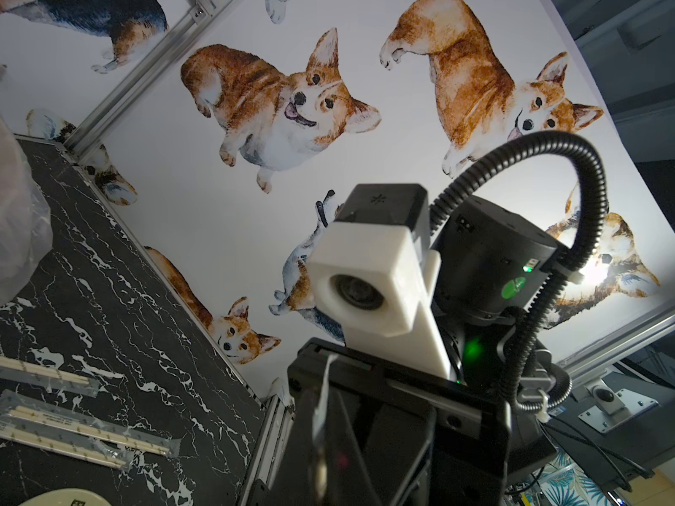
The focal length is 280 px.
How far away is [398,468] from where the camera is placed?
10.5 centimetres

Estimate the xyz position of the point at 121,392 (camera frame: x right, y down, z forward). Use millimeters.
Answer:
(-317, 191, 400)

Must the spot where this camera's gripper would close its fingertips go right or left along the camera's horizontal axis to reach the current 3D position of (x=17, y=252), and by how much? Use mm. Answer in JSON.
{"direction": "left", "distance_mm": 212}

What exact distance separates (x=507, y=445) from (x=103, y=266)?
2.008ft

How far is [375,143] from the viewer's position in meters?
0.614

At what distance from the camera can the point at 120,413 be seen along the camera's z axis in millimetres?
385

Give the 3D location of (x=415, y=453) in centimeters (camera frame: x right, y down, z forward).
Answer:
(2.9, 7.0, 11.0)

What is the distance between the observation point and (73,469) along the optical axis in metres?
0.311

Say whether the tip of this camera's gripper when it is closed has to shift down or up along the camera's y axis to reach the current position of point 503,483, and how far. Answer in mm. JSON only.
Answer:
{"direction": "down", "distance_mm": 35}

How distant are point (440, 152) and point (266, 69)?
0.407 meters

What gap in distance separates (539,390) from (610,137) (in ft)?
2.144

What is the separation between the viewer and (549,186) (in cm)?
61.9

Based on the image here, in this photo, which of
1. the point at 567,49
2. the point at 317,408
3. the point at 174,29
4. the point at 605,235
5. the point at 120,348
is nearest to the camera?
the point at 317,408

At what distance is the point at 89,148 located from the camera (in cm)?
61.6

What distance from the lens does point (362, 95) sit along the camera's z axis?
1.964ft

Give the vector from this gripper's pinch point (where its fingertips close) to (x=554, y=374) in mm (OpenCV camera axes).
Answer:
(161, 33, 119)

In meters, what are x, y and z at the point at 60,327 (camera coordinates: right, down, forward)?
(-0.385, 0.097, 0.373)

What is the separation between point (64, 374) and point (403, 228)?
48.0 cm

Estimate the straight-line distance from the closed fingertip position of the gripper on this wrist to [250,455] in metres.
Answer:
0.579

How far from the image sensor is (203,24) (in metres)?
0.556

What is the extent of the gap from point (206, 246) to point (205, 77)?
349 millimetres

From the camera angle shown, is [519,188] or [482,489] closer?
[482,489]

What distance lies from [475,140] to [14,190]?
0.690 meters

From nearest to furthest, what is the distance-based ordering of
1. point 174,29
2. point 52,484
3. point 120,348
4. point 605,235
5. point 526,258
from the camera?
point 526,258, point 52,484, point 120,348, point 174,29, point 605,235

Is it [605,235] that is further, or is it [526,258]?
[605,235]

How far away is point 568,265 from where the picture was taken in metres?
0.159

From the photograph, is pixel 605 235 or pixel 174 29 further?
pixel 605 235
